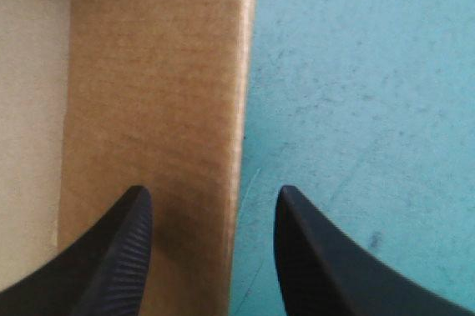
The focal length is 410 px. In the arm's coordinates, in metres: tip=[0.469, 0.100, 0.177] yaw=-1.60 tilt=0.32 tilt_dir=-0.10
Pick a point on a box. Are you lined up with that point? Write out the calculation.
Box: at (93, 84)
Where the gripper would land: (211, 215)
Error right in the image ≈ -0.047 m
Error up in the image ≈ 0.039 m
Image right, in the arm's axes = (cos(yaw), sin(yaw)) = (cos(-1.60), sin(-1.60)) = (-0.029, -1.000)
Image up, in the arm's axes = (-sin(yaw), cos(yaw)) = (1.000, -0.029)
Move = error right * image right + error up * image up = -0.047 * (-0.029, -1.000) + 0.039 * (1.000, -0.029) = (0.040, 0.046) m
New position = tip + move = (0.469, 0.100) + (0.040, 0.046) = (0.509, 0.146) m
Distance to move = sqrt(0.040^2 + 0.046^2) = 0.061 m
Lined up (within 0.02 m)? 0.061 >= 0.02, so no
